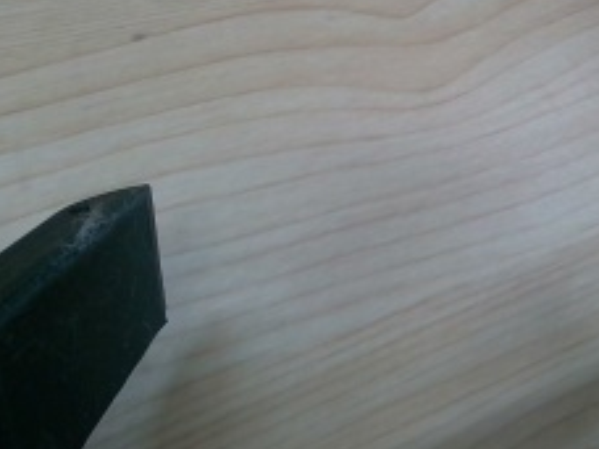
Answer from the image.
closer to camera (pixel column 363, row 413 vs pixel column 14, row 429)	Pixel column 14, row 429.
closer to camera (pixel column 14, row 108 vs pixel column 437, row 298)	Pixel column 437, row 298.
closer to camera (pixel column 266, row 132 vs pixel column 1, row 279)	Pixel column 1, row 279.
pixel column 487, row 135 range from camera	13 centimeters.
pixel column 14, row 108 distance from pixel column 1, row 279	8 centimeters.
spatial distance pixel column 487, row 135 to pixel column 266, row 132	5 centimeters.
